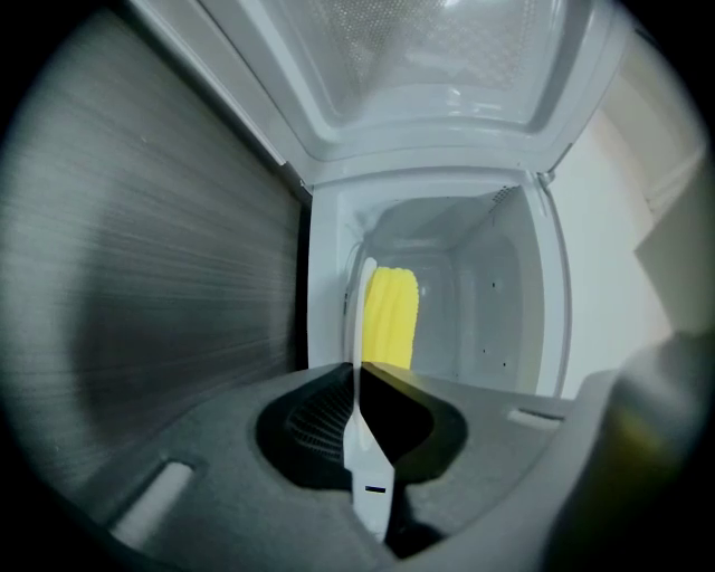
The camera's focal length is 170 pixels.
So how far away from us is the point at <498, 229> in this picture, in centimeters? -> Roughly 16.1 centimeters.
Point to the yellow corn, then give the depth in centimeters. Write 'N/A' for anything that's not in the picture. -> <392, 317>, 13.7 centimeters
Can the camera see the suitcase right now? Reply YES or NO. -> NO
